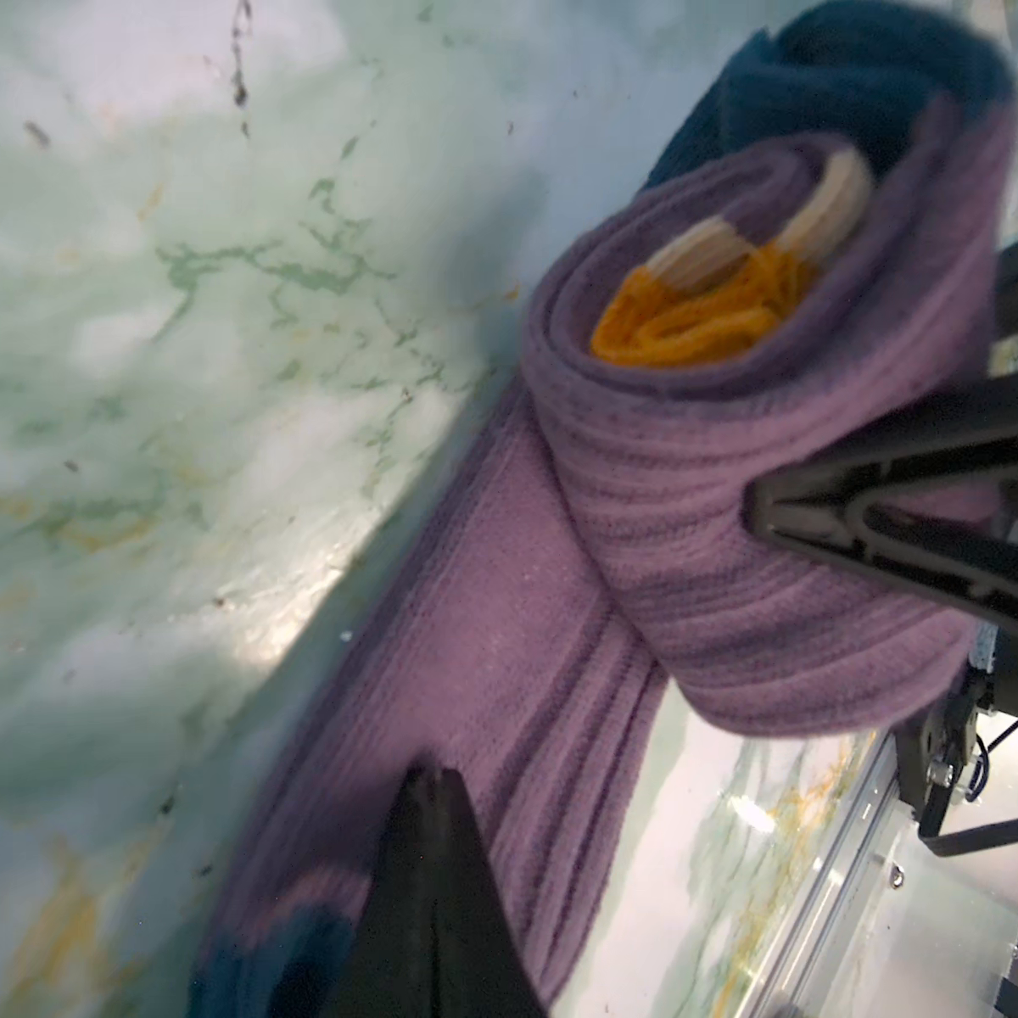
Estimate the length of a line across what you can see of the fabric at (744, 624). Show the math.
True span ≈ 8.4 cm
Edges: (461, 469), (907, 714)
Span in pixels = √((907 - 461)² + (714 - 469)²) = 509 px
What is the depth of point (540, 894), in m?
0.11
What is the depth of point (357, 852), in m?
0.09
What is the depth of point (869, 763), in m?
0.25
